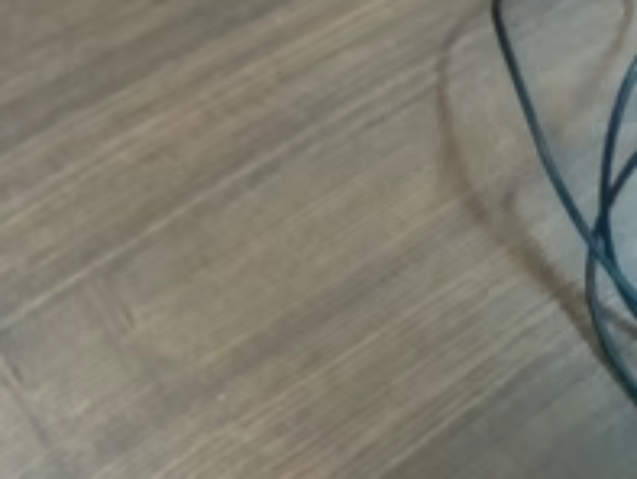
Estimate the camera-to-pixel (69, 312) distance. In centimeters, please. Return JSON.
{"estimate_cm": 33.9}

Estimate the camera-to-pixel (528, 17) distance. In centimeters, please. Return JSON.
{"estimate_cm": 39.2}

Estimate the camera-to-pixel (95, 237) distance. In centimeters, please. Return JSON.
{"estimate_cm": 34.6}

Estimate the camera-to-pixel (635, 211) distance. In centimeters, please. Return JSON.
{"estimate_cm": 38.0}

